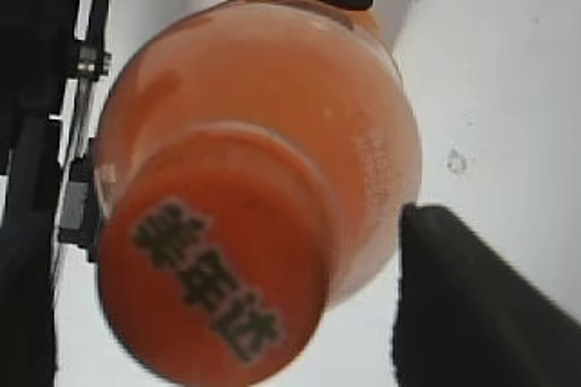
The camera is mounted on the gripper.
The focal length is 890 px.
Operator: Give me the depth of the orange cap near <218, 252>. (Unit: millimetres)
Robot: 110
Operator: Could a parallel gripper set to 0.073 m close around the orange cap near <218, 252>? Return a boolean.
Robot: true
